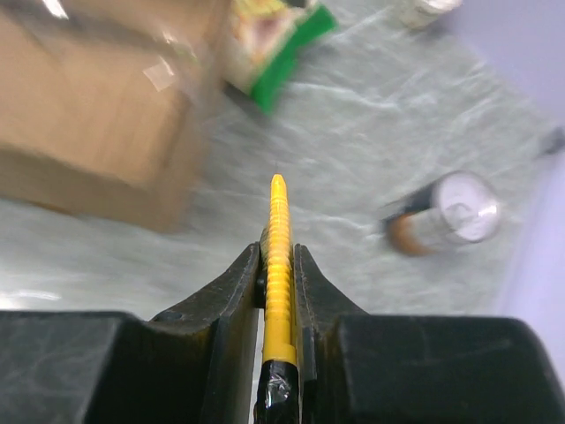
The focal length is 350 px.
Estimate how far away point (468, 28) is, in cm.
54.6
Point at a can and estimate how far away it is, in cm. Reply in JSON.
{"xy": [452, 212], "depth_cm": 33.1}
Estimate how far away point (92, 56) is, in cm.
18.7
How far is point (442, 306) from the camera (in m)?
0.43
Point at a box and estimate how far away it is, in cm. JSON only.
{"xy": [102, 114], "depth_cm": 17.8}
